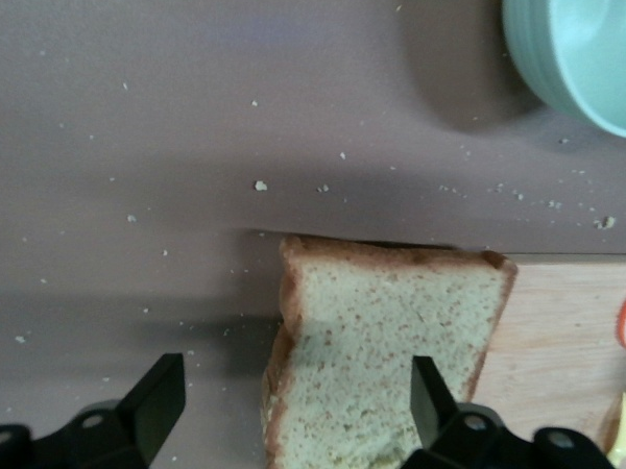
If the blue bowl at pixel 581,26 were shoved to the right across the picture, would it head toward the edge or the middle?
the edge
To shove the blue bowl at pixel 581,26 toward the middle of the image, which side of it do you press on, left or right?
right
